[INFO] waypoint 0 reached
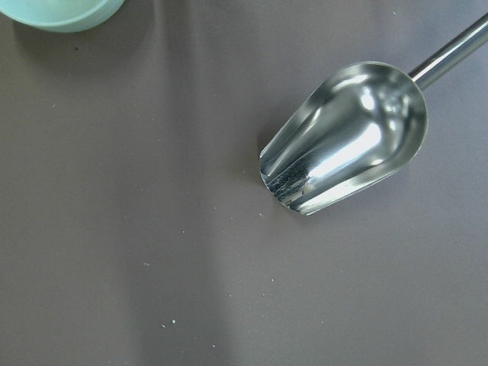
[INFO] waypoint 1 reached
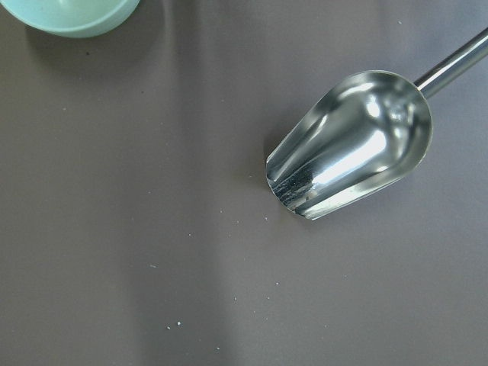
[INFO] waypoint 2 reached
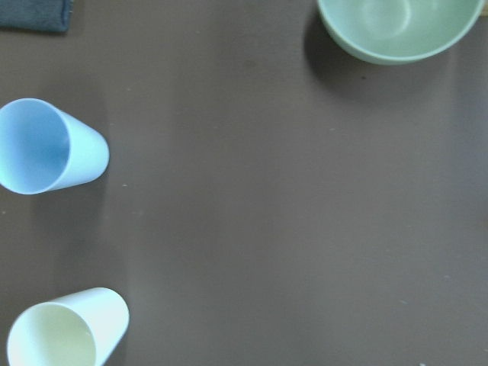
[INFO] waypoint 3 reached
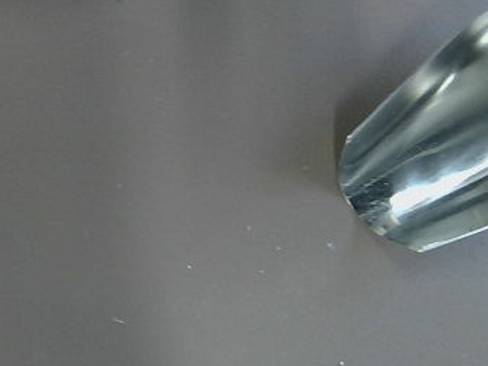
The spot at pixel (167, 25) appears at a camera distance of 345 mm.
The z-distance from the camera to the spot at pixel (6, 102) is 341 mm.
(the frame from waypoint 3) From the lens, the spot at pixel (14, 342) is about 344 mm away.
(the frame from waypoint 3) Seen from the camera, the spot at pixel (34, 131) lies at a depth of 342 mm.
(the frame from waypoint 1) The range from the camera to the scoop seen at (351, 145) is 310 mm.
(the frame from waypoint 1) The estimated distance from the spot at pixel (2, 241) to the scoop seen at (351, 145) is 343 mm.
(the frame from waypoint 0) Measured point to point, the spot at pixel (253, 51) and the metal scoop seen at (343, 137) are 116 mm apart.
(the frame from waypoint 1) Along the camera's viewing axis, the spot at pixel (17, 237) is 343 mm out.
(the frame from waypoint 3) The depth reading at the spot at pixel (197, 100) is 347 mm.
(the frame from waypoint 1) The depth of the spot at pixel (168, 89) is 338 mm.
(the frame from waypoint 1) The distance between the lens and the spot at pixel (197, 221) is 338 mm.
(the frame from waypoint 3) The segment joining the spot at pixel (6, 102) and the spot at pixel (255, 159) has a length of 134 mm.
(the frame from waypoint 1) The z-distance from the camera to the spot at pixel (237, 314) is 338 mm.
